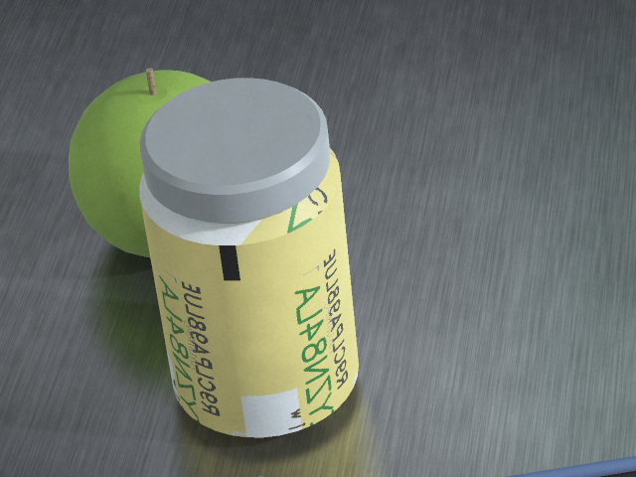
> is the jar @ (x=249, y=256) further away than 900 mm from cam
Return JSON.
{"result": false}
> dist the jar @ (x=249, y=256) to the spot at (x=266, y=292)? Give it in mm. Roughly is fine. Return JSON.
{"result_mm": 16}
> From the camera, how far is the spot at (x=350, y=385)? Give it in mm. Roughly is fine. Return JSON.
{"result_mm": 714}
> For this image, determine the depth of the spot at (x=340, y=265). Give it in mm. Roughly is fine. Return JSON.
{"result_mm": 681}
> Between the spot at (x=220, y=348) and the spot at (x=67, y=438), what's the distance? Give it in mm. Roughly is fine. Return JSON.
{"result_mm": 74}
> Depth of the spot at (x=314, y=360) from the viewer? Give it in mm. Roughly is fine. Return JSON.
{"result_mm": 689}
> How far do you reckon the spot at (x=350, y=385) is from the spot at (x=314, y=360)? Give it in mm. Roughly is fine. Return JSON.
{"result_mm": 29}
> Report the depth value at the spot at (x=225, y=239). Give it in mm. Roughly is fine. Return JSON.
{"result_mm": 650}
